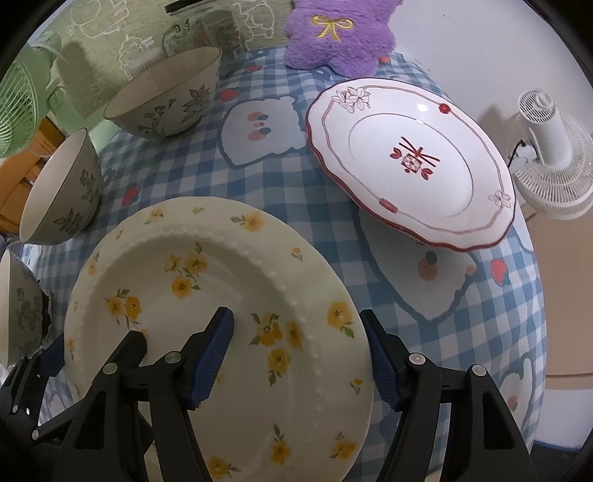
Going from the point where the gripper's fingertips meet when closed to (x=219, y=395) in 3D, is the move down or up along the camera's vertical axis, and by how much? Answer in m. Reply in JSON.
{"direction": "down", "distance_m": 0.045}

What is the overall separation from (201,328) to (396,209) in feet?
0.429

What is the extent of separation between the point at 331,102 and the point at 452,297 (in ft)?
0.553

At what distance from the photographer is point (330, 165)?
0.400 ft

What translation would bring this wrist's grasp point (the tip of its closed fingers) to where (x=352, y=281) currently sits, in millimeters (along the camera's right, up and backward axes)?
(33, 21, -3)

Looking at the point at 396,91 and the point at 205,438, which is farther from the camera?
the point at 396,91

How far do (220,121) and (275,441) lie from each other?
261 millimetres

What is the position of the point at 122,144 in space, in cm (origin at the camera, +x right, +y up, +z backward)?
(-21.9, 14.0, -20.3)

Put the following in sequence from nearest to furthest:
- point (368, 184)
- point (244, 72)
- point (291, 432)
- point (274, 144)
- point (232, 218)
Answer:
1. point (291, 432)
2. point (232, 218)
3. point (368, 184)
4. point (274, 144)
5. point (244, 72)

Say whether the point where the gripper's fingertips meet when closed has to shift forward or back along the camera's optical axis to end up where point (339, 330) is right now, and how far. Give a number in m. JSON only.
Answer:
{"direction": "back", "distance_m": 0.036}

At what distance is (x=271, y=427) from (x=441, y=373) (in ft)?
0.290

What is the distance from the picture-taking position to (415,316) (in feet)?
0.400

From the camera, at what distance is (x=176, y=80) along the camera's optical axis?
0.168 m

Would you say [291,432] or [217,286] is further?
[217,286]

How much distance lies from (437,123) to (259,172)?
17.4 centimetres

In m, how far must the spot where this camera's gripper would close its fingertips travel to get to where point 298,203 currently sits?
0.075

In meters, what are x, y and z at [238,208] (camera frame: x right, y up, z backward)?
(-0.031, 0.025, -0.120)

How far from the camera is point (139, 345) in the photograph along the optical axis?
111mm

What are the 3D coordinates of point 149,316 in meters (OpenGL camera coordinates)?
(-0.096, -0.041, -0.125)

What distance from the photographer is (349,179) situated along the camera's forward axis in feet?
0.390

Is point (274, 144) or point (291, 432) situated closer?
point (291, 432)

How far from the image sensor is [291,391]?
9.8 cm

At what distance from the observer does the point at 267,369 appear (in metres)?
0.109

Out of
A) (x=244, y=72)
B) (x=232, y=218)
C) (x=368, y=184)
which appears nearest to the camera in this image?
(x=232, y=218)

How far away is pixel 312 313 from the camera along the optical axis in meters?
0.097

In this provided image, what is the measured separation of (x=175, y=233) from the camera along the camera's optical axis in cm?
11.6

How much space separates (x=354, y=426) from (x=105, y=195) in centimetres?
28.5
